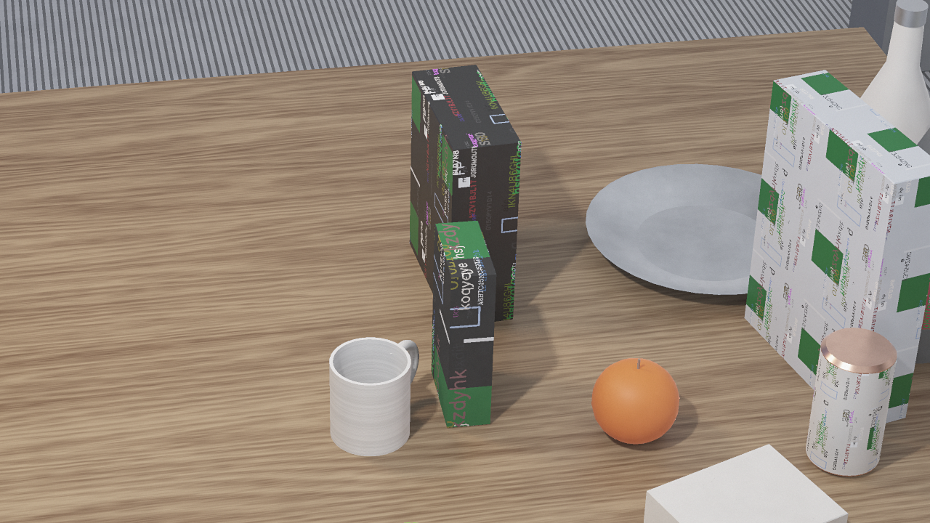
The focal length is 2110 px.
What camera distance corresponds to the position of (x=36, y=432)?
1901mm

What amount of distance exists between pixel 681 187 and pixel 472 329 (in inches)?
18.82

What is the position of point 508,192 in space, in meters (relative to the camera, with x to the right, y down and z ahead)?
(0.041, -0.065, 1.986)

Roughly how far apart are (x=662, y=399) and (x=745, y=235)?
38.1cm

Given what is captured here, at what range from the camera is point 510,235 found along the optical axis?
2.013m

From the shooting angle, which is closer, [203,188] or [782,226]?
[782,226]

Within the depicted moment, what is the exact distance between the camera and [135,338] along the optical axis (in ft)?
6.650

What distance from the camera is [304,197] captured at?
7.381 feet

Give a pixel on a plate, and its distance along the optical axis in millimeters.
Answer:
(680, 226), 2214 millimeters

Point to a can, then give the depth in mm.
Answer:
[851,402], 1829 mm

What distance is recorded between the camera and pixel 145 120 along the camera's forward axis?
2.377m

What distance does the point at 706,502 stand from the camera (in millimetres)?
1779

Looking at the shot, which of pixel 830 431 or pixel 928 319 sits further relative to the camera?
pixel 928 319

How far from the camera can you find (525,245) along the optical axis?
7.157ft

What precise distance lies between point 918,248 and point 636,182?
0.472 m

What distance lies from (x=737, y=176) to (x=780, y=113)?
1.107 feet

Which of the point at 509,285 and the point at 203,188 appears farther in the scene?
the point at 203,188

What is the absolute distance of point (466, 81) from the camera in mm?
2052

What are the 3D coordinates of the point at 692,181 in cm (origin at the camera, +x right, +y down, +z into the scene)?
(24.4, -8.6, 226.8)
